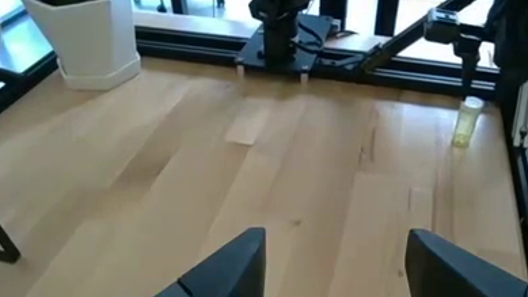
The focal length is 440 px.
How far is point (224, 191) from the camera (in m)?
0.526
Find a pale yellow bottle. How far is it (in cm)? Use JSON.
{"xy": [471, 106], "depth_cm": 56.3}
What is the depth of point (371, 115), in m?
0.647
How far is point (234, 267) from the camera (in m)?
0.083
